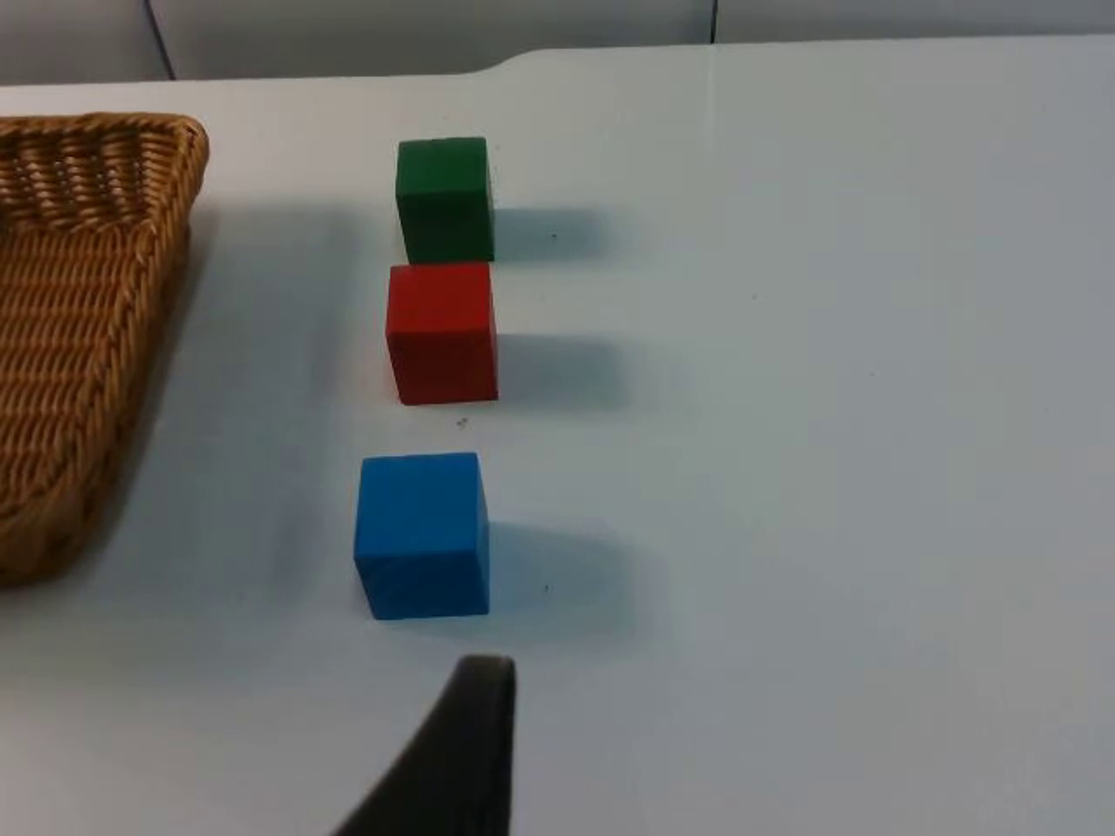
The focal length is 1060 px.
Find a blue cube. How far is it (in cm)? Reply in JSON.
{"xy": [422, 535], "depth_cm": 41.5}
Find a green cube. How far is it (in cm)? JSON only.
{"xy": [445, 195], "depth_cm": 56.6}
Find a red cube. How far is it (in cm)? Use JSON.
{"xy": [445, 333], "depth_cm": 49.3}
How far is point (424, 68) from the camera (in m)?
0.81
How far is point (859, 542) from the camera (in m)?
0.46
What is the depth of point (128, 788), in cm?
40.3
